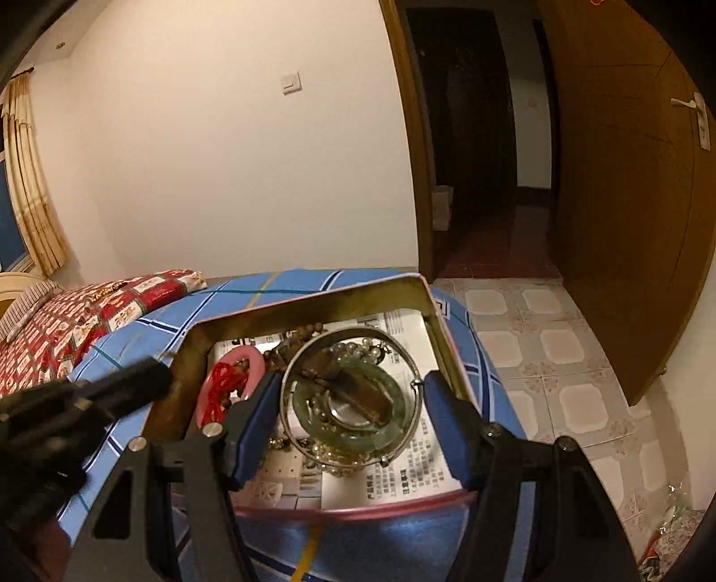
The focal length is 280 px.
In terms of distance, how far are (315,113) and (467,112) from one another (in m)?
1.89

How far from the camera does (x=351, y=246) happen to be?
4.290ft

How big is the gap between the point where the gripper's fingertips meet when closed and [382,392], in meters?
0.03

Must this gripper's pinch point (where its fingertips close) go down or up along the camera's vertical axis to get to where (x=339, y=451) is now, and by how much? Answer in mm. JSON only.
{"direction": "down", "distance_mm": 44}

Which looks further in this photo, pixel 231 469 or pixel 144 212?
pixel 144 212

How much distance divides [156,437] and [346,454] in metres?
0.13

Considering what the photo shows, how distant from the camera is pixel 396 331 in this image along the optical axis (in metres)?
0.21

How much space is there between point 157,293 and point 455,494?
587 mm

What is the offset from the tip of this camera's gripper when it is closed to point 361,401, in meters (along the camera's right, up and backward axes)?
(0.005, -0.016, -0.016)

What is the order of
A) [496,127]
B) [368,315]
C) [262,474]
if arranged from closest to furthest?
[262,474] < [368,315] < [496,127]

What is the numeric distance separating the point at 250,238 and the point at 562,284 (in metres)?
1.70

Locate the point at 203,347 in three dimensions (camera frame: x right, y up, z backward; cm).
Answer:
(-13.2, -3.8, -22.2)

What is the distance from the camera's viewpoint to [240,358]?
191 millimetres

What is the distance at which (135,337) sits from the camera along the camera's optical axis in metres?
0.29

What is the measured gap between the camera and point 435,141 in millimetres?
2181

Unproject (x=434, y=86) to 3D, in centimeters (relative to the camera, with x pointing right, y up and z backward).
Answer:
(78.8, 203.1, -185.2)

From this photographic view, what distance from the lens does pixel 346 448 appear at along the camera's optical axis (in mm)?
134

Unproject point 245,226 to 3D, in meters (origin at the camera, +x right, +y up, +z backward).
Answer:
(-0.546, 0.414, -1.329)

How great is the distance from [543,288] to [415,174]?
856 millimetres

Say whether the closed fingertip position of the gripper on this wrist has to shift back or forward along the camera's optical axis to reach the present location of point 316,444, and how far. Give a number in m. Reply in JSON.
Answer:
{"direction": "forward", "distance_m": 0.020}

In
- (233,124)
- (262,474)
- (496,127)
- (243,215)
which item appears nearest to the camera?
(262,474)

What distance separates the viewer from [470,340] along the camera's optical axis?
21.5 cm

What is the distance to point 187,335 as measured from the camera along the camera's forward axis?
20.4 centimetres

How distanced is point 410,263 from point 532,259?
2.703 feet

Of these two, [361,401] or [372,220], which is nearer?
[361,401]

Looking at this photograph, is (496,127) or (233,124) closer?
(233,124)

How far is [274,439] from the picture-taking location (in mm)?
159
